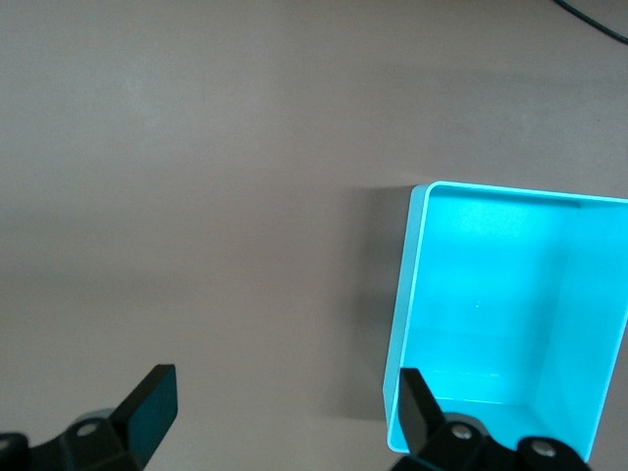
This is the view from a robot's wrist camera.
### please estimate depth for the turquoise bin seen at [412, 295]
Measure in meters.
0.419

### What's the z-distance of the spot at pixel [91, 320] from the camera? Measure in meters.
0.527

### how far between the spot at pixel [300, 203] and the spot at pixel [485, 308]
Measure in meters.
0.290

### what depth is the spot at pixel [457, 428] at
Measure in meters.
0.105

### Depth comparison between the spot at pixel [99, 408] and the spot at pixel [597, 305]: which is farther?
spot at pixel [99, 408]

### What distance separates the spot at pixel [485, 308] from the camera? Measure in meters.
0.519

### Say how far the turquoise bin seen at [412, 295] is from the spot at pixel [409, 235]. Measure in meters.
0.082

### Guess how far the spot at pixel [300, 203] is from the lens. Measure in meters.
0.492

